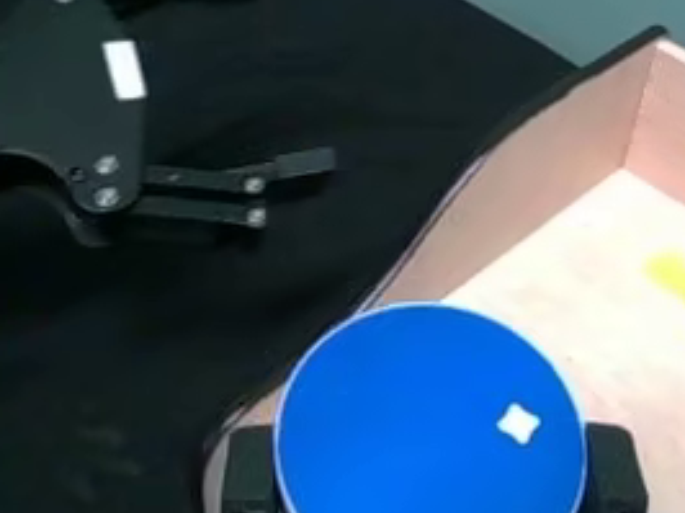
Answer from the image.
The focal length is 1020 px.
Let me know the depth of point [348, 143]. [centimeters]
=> About 49.2 cm from the camera.
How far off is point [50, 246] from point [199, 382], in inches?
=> 3.9 in
